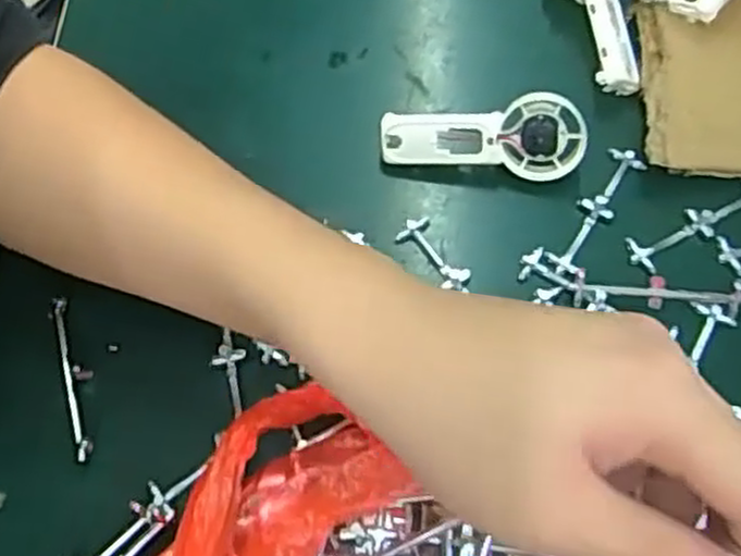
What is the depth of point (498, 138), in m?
0.381
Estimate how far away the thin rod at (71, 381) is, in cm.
35.5
